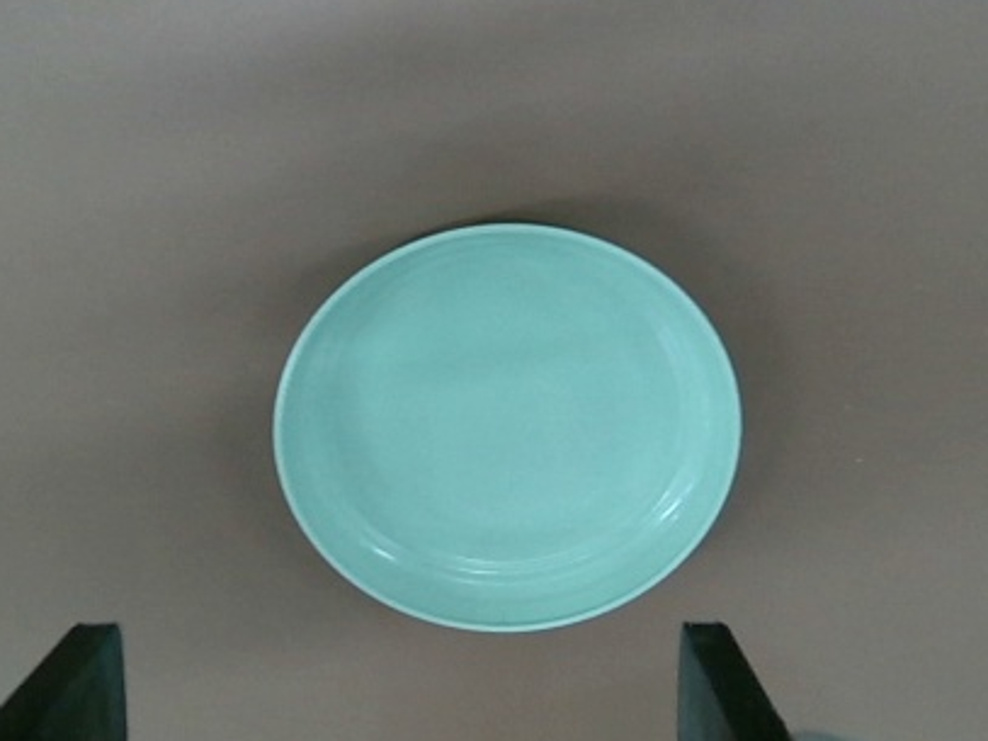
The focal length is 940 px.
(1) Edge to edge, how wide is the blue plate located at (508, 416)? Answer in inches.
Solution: Looks like 7.7 inches.
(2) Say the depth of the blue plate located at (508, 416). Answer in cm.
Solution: Roughly 41.7 centimeters from the viewpoint.
